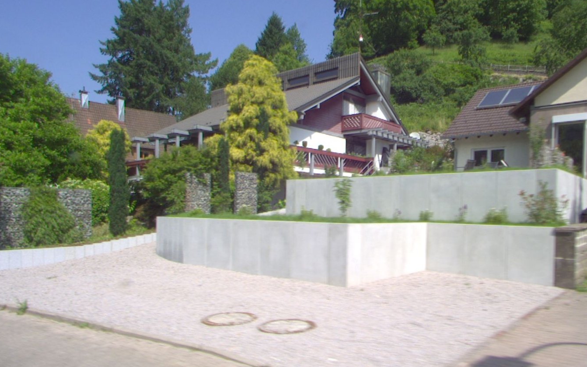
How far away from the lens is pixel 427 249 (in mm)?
10426

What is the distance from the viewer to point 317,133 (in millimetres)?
25717

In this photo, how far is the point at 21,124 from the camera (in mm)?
20983

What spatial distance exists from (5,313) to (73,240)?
299 inches

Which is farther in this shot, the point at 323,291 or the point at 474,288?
the point at 474,288

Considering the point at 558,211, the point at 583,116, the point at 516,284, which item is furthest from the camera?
the point at 583,116

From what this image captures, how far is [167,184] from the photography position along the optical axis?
15.6 m

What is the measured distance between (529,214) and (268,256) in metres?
5.93

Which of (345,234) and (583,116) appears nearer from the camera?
(345,234)

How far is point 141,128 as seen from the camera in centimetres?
4878

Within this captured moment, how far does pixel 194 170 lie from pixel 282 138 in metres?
5.12

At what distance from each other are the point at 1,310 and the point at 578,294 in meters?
10.0

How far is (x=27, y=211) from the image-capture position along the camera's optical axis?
519 inches

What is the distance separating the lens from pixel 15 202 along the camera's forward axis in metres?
13.2

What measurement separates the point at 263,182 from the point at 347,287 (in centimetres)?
1158

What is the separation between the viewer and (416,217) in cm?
1259

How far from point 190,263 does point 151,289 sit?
3334mm

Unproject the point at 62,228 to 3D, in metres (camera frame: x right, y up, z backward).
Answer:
(-6.88, -1.32, -13.69)

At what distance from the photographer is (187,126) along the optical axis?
31319 mm

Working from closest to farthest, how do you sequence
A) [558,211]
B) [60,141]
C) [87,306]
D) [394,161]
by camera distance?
[87,306]
[558,211]
[60,141]
[394,161]

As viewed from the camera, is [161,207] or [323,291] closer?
[323,291]

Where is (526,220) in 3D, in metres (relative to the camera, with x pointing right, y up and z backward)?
(5.97, -0.90, -10.41)

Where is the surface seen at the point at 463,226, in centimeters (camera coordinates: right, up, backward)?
(406, -98, -985)
